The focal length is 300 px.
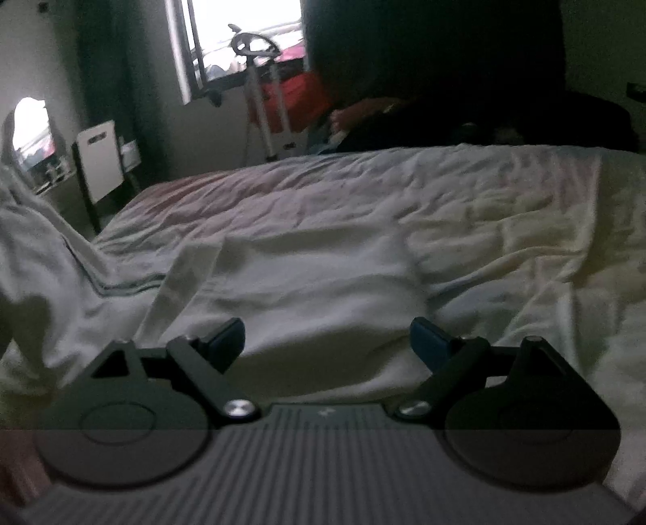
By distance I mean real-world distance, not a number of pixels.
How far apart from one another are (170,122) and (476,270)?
6.549ft

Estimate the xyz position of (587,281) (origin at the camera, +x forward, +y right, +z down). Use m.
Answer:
(0.253, 0.300, 0.032)

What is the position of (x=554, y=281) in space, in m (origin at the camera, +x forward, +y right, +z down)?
(0.264, 0.249, 0.030)

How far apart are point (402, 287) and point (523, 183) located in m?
0.400

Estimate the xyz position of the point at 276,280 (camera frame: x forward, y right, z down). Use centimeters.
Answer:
(29.3, -5.2, 2.6)

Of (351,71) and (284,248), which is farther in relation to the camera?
(351,71)

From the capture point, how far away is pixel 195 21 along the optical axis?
1411 millimetres

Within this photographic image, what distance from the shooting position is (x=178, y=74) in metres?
1.482

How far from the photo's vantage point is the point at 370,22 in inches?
48.20

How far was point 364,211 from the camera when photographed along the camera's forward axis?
18.01 inches

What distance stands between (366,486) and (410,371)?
0.152 metres

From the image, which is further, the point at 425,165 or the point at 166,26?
the point at 166,26

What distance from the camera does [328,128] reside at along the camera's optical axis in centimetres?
141.5

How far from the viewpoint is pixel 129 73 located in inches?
54.04

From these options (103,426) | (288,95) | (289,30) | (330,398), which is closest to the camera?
(103,426)

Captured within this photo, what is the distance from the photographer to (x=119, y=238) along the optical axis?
19.81 inches

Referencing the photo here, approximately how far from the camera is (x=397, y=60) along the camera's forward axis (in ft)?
4.339

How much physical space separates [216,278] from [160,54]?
195.4 centimetres

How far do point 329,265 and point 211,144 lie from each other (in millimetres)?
1750

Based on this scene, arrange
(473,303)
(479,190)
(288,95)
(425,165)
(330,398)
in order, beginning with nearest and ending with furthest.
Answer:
(330,398)
(473,303)
(479,190)
(425,165)
(288,95)

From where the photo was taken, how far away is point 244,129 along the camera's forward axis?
1657 millimetres

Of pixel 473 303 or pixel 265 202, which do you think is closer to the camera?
pixel 473 303

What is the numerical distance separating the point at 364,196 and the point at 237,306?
0.316m
